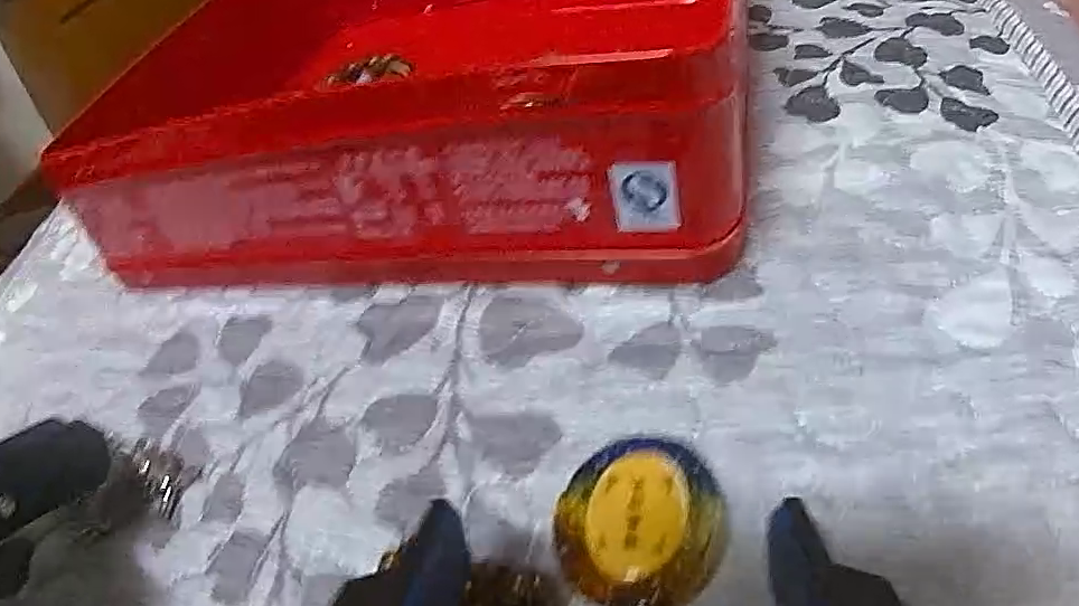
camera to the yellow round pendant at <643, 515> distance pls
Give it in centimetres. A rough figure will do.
Its depth is about 13 centimetres.
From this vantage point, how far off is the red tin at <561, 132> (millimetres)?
That's 150 millimetres.
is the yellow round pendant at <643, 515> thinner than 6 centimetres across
yep
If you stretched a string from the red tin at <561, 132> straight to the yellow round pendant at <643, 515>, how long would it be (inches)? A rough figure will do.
Best guess: 3 inches.
